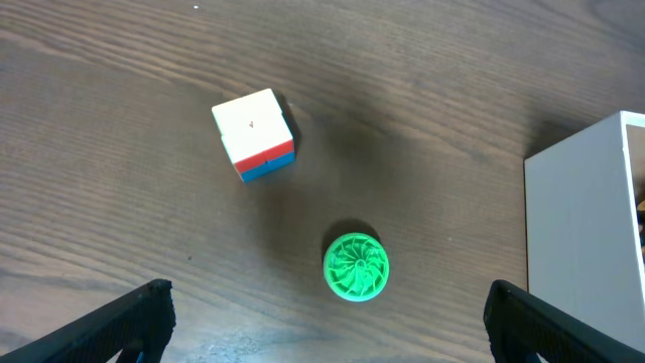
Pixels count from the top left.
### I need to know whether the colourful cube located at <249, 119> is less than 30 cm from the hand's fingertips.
yes

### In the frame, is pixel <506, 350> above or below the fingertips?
below

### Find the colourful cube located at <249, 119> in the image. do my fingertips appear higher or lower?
lower

